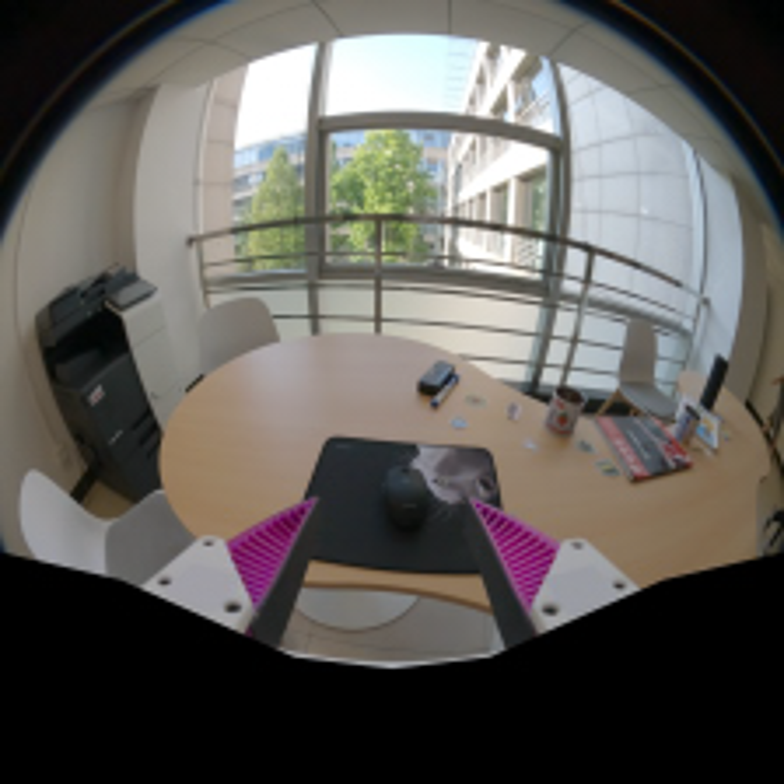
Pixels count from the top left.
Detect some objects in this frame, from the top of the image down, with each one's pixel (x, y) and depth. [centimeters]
- white cabinet: [145, 323]; 102.0 cm
- white chair: [229, 330]; 115.8 cm
- white chair: [638, 390]; 130.7 cm
- mug: [568, 404]; 53.2 cm
- small puzzle piece: [607, 467]; 48.6 cm
- black computer mouse: [407, 502]; 38.7 cm
- black mouse pad: [355, 526]; 39.6 cm

